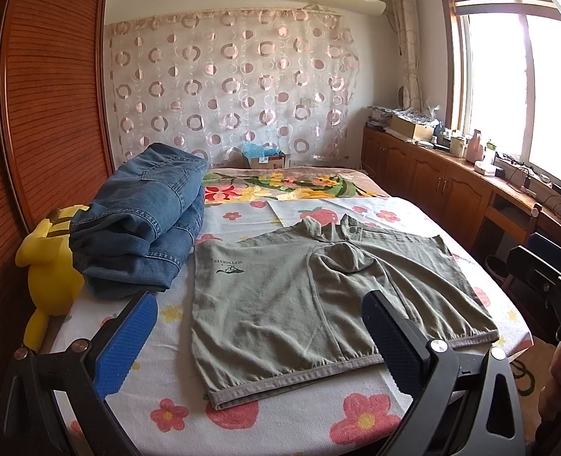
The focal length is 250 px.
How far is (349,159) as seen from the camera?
227.6 centimetres

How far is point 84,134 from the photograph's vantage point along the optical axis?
2.525 ft

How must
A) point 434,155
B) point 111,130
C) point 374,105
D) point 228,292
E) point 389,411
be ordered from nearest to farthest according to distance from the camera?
point 389,411
point 228,292
point 434,155
point 111,130
point 374,105

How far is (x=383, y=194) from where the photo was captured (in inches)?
53.83

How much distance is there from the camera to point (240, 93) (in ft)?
6.003

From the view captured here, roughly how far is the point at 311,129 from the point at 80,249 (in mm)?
2104

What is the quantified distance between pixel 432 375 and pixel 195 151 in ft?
7.209

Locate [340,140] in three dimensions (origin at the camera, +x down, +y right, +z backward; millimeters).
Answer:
(-811, 573, -2168)

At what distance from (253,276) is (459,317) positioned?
0.292 m

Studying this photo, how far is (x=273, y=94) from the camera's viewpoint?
74.37 inches

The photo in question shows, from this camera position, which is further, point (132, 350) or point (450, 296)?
point (450, 296)

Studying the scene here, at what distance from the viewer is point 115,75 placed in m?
1.485

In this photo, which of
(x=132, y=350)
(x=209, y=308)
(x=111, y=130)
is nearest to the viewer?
(x=132, y=350)

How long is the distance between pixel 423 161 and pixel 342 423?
179.5 centimetres

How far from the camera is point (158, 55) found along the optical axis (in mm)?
1502

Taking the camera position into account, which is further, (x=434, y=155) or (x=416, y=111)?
(x=416, y=111)

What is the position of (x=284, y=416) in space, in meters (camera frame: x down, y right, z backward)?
(0.163, 0.008, -0.170)

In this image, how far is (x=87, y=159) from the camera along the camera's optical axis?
819 mm

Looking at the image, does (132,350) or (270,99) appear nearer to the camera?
(132,350)

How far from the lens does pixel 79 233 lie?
25.9cm

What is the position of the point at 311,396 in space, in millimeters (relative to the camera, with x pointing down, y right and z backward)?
(153, 32, -188)

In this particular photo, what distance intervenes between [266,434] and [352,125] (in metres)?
2.383

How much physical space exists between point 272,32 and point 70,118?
5.660ft
